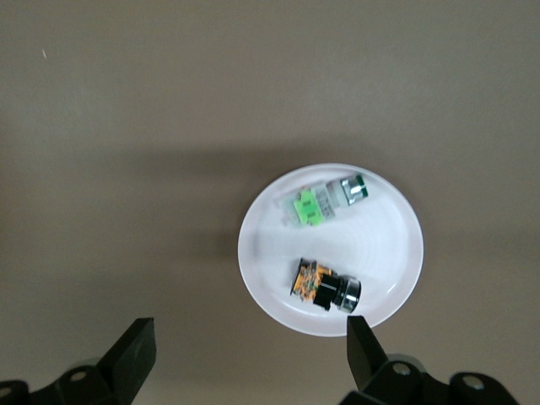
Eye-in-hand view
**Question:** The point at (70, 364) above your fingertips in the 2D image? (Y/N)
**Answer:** N

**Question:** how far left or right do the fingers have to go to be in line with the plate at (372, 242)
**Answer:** Right by 11.6 cm

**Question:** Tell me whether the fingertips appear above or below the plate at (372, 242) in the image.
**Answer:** Below

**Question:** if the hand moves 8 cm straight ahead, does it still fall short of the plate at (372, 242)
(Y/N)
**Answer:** Y

